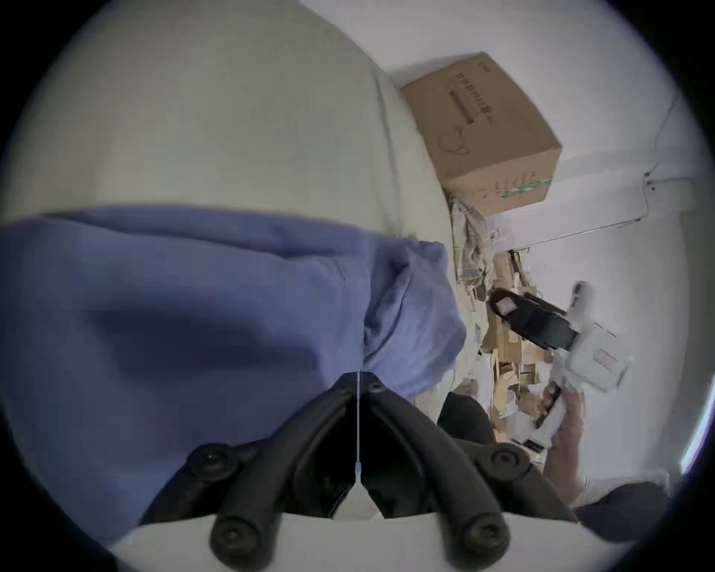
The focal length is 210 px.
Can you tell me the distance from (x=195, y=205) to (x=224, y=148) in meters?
0.048

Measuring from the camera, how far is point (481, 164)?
56.7 centimetres

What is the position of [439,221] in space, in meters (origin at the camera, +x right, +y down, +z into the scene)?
(0.204, -0.165, 0.489)

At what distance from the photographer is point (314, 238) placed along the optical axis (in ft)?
0.493

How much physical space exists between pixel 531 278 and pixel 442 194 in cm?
293.7

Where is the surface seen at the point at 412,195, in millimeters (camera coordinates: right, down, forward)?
(99, -166, 354)

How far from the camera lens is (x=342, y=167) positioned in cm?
19.8

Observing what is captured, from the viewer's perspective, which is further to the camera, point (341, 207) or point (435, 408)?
point (435, 408)

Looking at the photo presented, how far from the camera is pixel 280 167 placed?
0.445 feet

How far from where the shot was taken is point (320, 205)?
0.163 metres

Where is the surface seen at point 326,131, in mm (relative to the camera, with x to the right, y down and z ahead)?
(-33, -169, 188)

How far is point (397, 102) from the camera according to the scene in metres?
0.539

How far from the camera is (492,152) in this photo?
53.4 centimetres

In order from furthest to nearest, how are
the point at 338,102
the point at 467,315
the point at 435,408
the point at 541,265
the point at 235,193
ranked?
the point at 541,265, the point at 467,315, the point at 435,408, the point at 338,102, the point at 235,193

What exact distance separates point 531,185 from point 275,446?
1.082 m

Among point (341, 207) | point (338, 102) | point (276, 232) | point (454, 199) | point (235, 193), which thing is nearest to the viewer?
point (235, 193)

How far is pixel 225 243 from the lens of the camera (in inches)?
3.97

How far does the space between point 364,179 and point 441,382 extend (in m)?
0.332

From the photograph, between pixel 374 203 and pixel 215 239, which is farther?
pixel 374 203

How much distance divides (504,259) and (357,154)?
1.829 metres

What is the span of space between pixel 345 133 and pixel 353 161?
0.046 meters

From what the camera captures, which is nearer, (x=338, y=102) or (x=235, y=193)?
(x=235, y=193)

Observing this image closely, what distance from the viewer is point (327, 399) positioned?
8.0 cm
